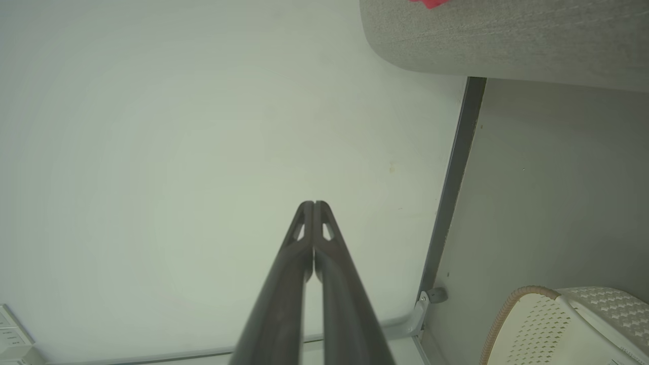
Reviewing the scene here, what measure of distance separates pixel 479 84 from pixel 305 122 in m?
0.416

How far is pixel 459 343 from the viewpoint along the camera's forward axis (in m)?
0.757

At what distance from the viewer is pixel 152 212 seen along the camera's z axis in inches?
22.70

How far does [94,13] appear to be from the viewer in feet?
1.259

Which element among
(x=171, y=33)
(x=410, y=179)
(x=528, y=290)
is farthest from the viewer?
(x=410, y=179)

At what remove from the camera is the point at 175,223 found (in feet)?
1.975

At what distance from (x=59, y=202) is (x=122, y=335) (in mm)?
473

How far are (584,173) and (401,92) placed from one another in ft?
1.192

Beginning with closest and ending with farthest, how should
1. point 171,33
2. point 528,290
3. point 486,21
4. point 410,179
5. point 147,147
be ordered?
1. point 486,21
2. point 528,290
3. point 171,33
4. point 147,147
5. point 410,179

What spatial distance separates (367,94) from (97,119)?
54.6cm

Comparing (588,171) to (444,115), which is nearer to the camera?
(588,171)

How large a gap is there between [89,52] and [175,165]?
238 mm

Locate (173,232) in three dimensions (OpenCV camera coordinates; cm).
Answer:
(-38.0, 7.9, 61.3)

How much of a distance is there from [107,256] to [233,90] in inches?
20.74

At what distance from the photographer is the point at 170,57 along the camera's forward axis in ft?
1.448

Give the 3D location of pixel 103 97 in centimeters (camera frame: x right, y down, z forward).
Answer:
(-41.7, -19.5, 44.6)

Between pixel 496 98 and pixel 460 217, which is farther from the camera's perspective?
pixel 460 217

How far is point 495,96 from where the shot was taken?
0.552 metres

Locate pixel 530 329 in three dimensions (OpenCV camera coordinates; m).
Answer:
(0.362, 0.228, 0.416)

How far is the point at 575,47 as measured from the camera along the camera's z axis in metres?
0.134

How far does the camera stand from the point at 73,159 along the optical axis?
1.587 ft

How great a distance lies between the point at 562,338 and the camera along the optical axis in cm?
39.5
